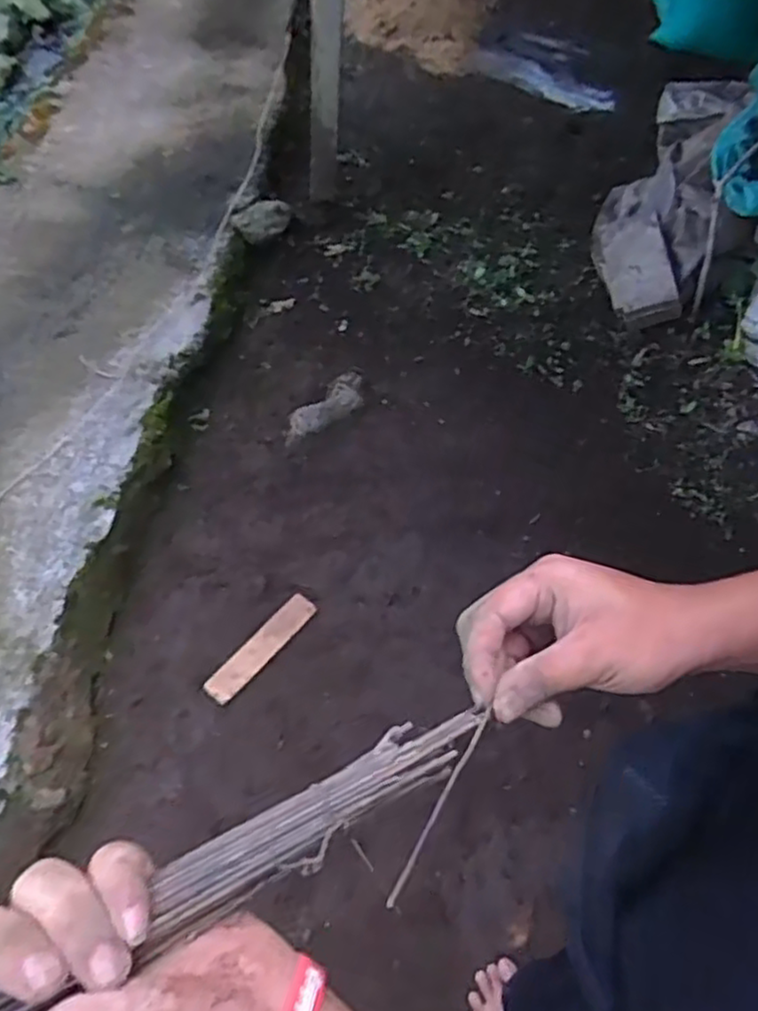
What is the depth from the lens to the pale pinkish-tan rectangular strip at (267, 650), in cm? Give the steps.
Edge pixels: (211, 698), (309, 600)
Physical span across the line of sight ≈ 30.0 cm
Span in pixels = √((309 - 211)² + (698 - 600)²) = 139 px
Focal length ≈ 710 px
Distance from the camera = focal length · physical span / span in pixels = 710 · 30.0 / 139 = 153.2 cm
